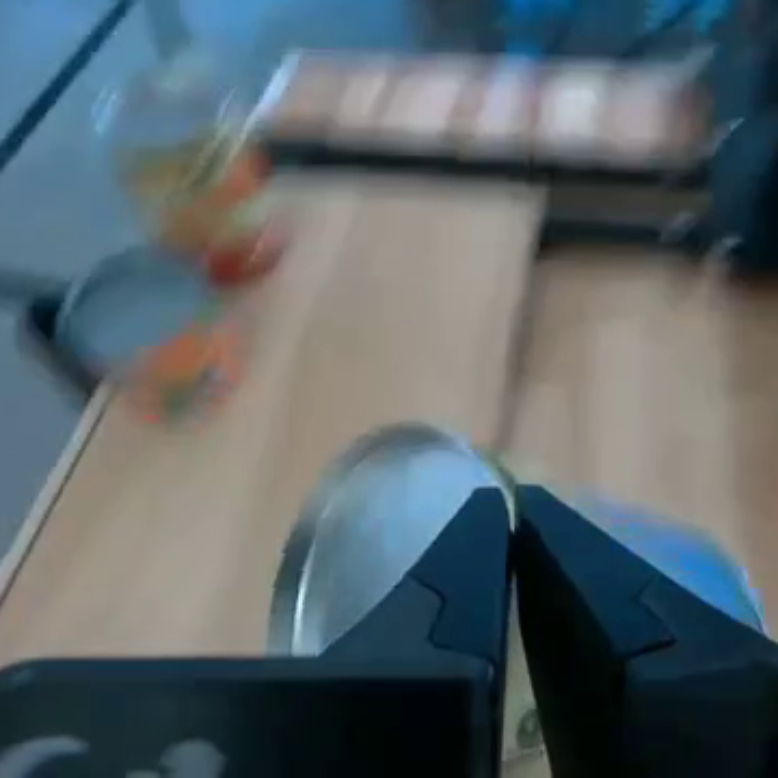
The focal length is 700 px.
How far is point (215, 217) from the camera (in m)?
0.346
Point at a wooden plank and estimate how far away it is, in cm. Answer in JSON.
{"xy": [381, 314], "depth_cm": 36.8}
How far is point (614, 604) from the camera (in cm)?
6.8
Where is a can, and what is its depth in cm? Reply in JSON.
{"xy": [145, 331], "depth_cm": 30.0}
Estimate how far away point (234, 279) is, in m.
0.381
